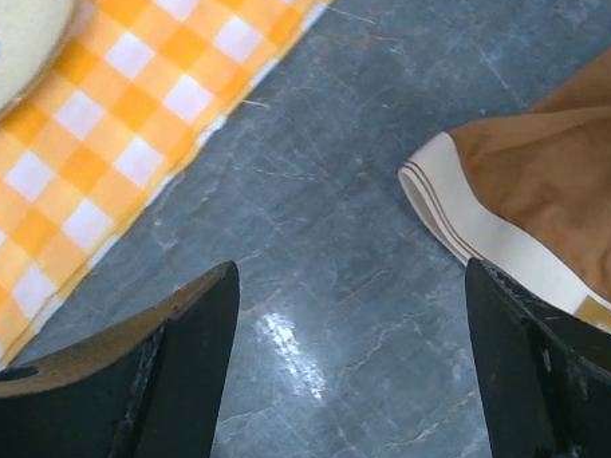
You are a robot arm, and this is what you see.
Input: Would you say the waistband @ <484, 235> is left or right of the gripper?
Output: Right, that's it.
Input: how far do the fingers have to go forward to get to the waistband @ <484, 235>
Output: Around 10.8 cm to go.
